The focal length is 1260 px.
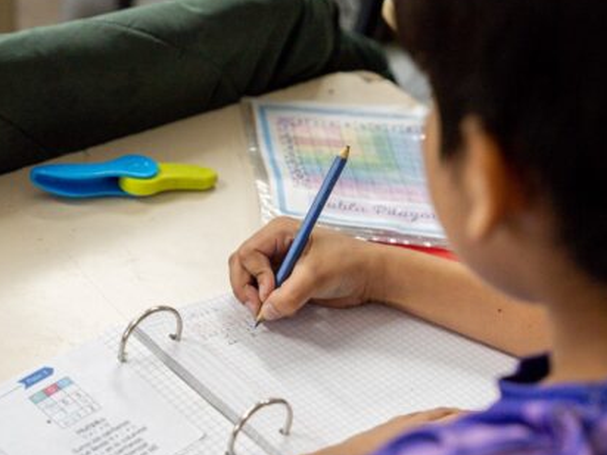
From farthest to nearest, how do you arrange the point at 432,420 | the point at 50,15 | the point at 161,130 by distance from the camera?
1. the point at 50,15
2. the point at 161,130
3. the point at 432,420

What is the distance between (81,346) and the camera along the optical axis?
974 millimetres

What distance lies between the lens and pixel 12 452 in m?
0.87

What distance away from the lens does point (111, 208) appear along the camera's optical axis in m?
1.16

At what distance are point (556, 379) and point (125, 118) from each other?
27.5 inches

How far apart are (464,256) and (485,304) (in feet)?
1.19

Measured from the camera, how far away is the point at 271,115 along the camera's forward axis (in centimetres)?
133

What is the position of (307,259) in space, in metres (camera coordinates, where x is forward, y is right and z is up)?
(1.04, 0.00, -0.03)

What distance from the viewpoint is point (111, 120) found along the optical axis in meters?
1.24

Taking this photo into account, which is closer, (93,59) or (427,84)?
(427,84)

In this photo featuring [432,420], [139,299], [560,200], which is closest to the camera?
[560,200]

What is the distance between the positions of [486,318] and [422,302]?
6 cm

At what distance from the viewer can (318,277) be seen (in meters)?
1.02

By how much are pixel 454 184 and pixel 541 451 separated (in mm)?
147

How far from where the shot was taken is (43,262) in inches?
42.6

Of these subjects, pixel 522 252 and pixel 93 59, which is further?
pixel 93 59

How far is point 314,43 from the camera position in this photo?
1394 millimetres

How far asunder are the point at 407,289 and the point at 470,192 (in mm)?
431

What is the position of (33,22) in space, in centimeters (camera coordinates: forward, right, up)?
(306, -65, 49)

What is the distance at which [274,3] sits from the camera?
1.34 m

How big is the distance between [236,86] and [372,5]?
0.59 metres

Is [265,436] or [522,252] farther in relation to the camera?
[265,436]

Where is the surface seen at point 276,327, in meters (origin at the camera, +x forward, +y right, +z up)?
(1.02, -0.02, -0.08)
